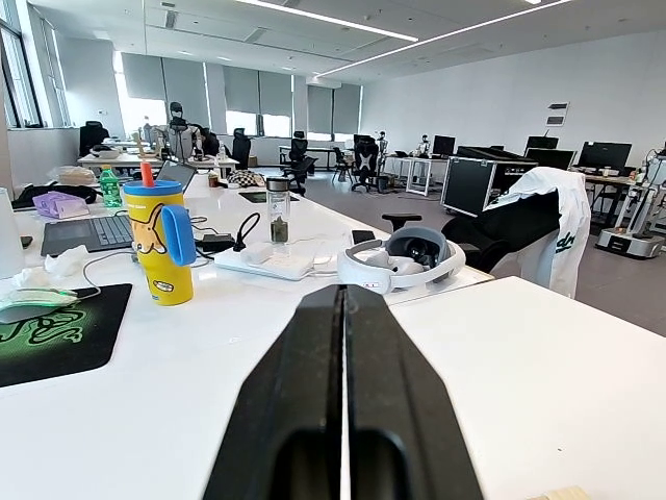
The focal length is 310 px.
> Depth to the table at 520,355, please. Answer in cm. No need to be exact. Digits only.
47
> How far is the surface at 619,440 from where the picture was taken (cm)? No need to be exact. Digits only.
34
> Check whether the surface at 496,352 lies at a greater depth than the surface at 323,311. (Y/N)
Y
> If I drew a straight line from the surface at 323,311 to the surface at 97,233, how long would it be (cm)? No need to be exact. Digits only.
108
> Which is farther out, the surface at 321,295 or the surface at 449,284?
surface at 449,284
